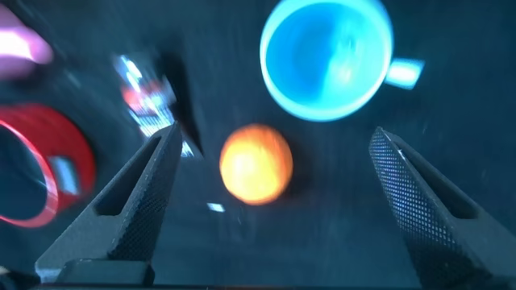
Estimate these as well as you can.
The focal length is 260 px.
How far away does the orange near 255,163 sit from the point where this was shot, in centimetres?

Its depth is about 23.2 centimetres.

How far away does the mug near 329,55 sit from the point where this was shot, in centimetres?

Its depth is about 24.6 centimetres.

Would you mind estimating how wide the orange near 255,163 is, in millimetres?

That'd be about 68 millimetres.

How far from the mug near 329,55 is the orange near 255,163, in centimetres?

Roughly 12.2 centimetres in a straight line.

